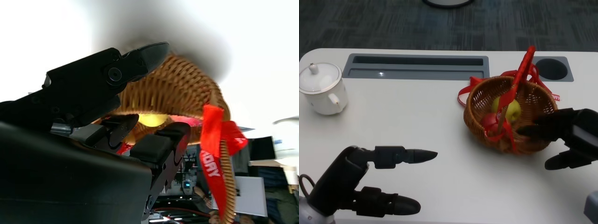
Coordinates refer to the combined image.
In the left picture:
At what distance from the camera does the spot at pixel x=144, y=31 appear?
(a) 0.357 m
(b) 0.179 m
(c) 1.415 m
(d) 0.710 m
b
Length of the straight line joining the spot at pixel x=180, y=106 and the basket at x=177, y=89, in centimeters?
1.6 cm
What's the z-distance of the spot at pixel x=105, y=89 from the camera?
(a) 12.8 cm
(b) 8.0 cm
b
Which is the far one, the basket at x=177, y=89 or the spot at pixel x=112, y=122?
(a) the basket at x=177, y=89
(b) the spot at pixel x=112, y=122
a
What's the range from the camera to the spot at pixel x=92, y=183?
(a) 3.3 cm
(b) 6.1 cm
b
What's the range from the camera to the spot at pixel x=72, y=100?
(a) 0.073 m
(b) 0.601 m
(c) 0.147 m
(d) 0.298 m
a
